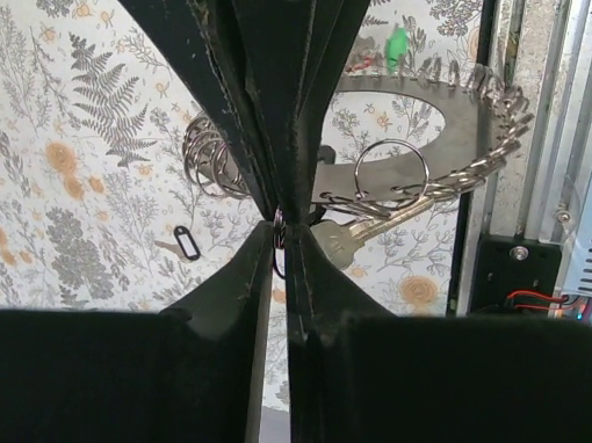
does the gripper need to shift left to line up with the small key at (332, 233)
Return a boolean.
False
